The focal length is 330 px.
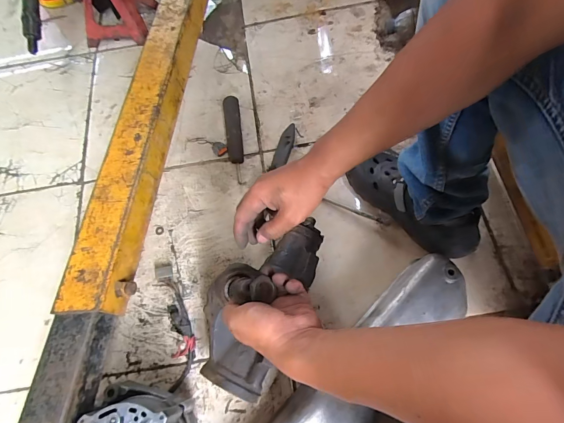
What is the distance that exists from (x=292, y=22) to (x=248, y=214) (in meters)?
0.69

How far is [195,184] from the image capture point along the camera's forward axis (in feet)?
2.32

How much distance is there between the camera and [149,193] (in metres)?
0.57

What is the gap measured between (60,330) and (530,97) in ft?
2.02

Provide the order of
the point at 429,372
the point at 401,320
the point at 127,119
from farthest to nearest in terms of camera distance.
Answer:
the point at 127,119
the point at 401,320
the point at 429,372

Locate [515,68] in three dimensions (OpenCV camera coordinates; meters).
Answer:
(0.200, -0.123, 0.286)

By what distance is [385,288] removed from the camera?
23.33 inches

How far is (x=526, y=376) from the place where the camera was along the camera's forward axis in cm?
19.5

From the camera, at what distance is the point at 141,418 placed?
0.41 meters

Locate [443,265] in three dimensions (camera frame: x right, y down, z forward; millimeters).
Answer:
(254, 85, 525)

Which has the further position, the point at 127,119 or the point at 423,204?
the point at 127,119

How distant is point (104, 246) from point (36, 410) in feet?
0.70

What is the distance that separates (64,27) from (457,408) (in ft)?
3.86

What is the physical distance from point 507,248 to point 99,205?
0.69 metres

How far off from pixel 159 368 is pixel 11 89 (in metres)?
0.77

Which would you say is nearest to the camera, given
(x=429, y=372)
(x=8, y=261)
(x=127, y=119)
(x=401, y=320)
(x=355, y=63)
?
(x=429, y=372)

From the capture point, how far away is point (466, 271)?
597mm

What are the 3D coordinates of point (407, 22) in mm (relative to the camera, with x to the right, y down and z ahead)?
(285, -429, 755)

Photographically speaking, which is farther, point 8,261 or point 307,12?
point 307,12

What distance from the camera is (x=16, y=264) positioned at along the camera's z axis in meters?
0.65

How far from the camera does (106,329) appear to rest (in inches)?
18.81

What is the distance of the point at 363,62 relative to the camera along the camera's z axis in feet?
2.59

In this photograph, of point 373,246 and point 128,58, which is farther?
point 128,58
